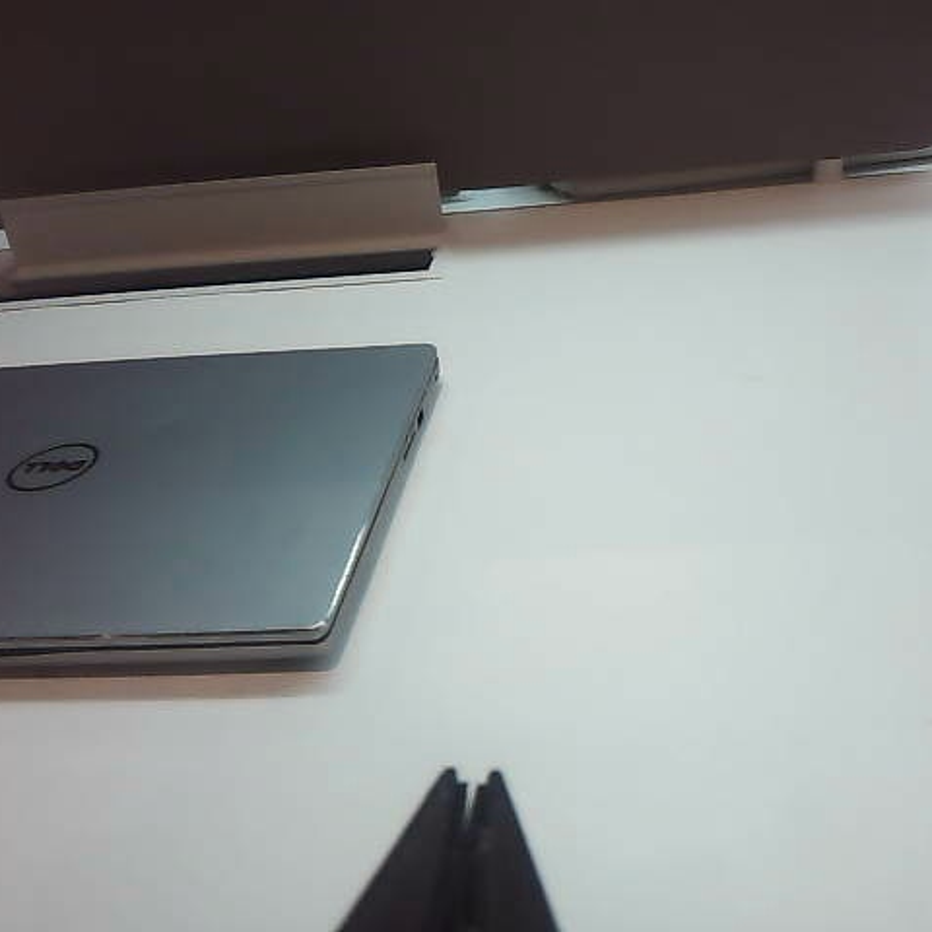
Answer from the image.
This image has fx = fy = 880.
[INFO] the laptop distance (gripper tips) (m): 0.319
[INFO] the round logo left-right offset (m): left: 0.231
[INFO] tool tip to the round logo along axis (m): 0.283
